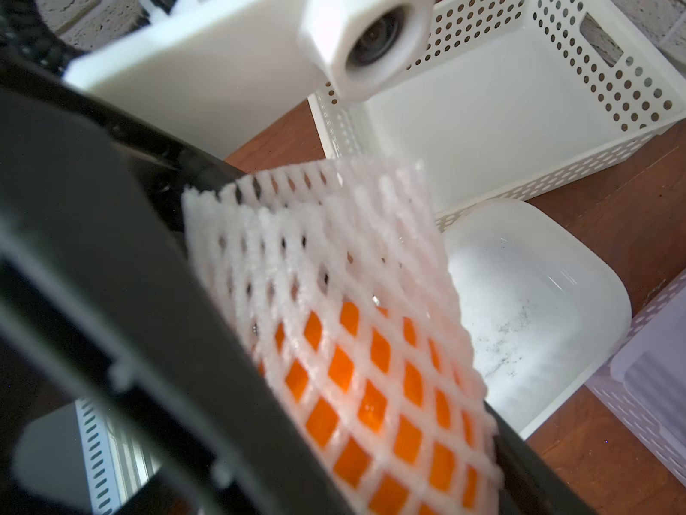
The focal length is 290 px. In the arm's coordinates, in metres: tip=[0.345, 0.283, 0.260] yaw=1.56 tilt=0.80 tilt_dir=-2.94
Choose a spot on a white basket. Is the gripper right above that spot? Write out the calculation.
White basket: pixel (494, 108)
Going straight down, the gripper lands at: (401, 371)
Gap right in the image ≈ 0.137 m
Gap up in the image ≈ 0.307 m
Image right, in the arm's axes = (cos(yaw), sin(yaw)) = (cos(1.56), sin(1.56)) = (0.011, 1.000)
Image up, in the arm's axes = (-sin(yaw), cos(yaw)) = (-1.000, 0.011)
Move = gap right × image right + gap up × image up = 0.137 × (0.011, 1.000) + 0.307 × (-1.000, 0.011) = (-0.305, 0.140) m
Target = tip + move = (0.345, 0.283) + (-0.305, 0.140) = (0.040, 0.423) m
Length of the move = √((-0.305)² + 0.140²) = 0.336 m
Lined up (within 0.02 m)? 0.336 ≥ 0.02, so no
